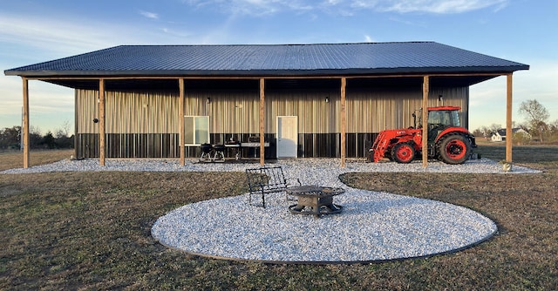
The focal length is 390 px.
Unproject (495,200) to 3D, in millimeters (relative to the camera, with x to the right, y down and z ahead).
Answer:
(4363, 1115, 7945)

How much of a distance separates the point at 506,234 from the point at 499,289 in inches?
87.8

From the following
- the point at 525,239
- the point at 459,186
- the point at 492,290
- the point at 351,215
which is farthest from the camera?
the point at 459,186

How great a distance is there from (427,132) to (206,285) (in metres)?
11.0

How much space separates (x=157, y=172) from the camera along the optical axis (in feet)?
37.5

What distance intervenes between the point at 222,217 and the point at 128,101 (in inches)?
450

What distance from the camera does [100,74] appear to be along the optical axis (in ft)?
40.5

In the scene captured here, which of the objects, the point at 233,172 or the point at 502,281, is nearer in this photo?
the point at 502,281

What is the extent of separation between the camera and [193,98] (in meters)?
16.2

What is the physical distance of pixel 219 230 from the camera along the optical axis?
226 inches

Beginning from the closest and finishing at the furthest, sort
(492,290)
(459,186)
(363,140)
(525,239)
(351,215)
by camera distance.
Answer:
1. (492,290)
2. (525,239)
3. (351,215)
4. (459,186)
5. (363,140)

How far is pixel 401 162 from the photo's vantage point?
43.8ft

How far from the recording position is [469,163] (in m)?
13.4

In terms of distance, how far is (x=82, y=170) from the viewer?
39.4 feet

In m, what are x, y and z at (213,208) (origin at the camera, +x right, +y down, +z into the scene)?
(-1.21, 1.16, 7.27)

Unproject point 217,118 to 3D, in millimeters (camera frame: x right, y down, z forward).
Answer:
(-2522, -1127, 16188)

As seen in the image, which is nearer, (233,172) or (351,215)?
(351,215)

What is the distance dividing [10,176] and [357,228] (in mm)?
10258

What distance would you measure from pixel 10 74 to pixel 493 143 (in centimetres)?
4522

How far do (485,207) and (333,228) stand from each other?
342 cm

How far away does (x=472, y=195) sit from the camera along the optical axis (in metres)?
8.51

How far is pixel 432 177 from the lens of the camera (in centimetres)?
1074

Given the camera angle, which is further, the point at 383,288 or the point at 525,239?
the point at 525,239
